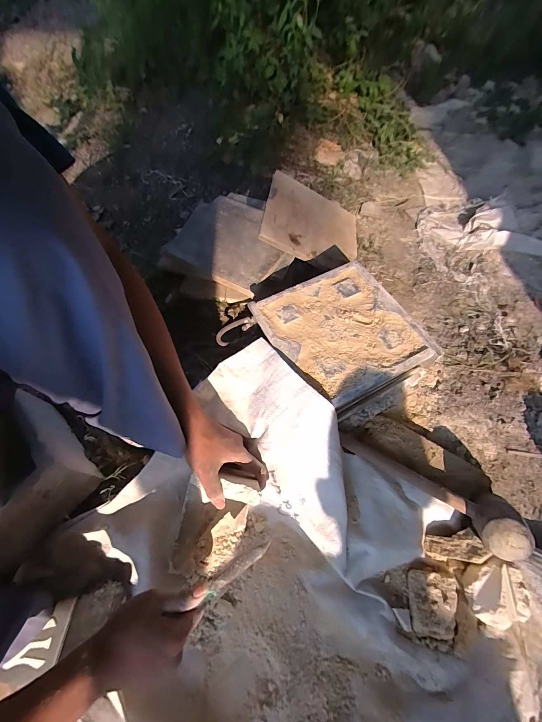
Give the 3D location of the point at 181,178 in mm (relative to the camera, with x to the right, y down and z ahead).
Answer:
(-268, -548, 889)

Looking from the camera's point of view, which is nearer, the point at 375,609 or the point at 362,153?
the point at 375,609

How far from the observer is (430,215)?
0.82 m

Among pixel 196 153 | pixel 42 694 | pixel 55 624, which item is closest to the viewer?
pixel 42 694

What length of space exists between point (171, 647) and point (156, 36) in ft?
5.47

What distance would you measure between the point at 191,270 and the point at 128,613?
60.3cm

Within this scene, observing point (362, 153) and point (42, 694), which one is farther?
point (362, 153)

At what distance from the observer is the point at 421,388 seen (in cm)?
57.2

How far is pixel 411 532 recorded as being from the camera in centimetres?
44.3

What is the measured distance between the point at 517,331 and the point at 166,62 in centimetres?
143.3

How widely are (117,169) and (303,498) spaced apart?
3.432 ft

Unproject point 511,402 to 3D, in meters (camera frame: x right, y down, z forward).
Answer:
(0.452, 0.078, 0.557)

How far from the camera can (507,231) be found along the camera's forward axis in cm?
73.0

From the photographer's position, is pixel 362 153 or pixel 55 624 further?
pixel 362 153

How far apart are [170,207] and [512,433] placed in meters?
0.97

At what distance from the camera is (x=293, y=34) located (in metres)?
0.74

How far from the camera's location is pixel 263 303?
522 millimetres

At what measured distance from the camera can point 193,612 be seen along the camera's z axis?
1.165 feet

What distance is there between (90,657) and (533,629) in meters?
0.56

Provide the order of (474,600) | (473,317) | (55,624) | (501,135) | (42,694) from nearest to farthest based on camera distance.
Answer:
(42,694), (55,624), (474,600), (473,317), (501,135)

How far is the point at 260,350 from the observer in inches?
19.04

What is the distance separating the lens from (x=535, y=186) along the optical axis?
89.9 cm

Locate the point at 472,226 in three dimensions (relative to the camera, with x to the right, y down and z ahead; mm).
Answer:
(521, -347, 765)
